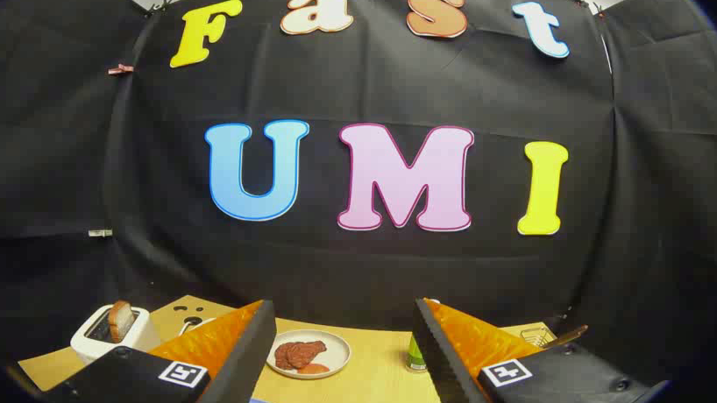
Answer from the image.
(1) Measure the straight-line distance from the small green-and-white bottle located at (415, 359) to the white plate located at (332, 368). (in millimetres) Use a full sentence.
Solution: The vector from the small green-and-white bottle located at (415, 359) to the white plate located at (332, 368) has a length of 179 millimeters.
(2) Depth to the small green-and-white bottle located at (415, 359), please. (in millimetres) Use a full sentence.
Solution: The distance between the lens and the small green-and-white bottle located at (415, 359) is 501 millimeters.
(3) The surface at (167, 235) — depth (millimetres)? Use a full sentence.
Solution: The picture puts the surface at (167, 235) at a depth of 847 millimeters.
(4) How far is it from the surface at (167, 235) over to the surface at (232, 327) (millimetres)? Use a full sentence.
Solution: As the crow flies, the surface at (167, 235) to the surface at (232, 327) is 962 millimeters.
(5) i need the depth for the white plate located at (332, 368)
(in millimetres) Use a full sentence.
Solution: The depth at the white plate located at (332, 368) is 529 millimeters.
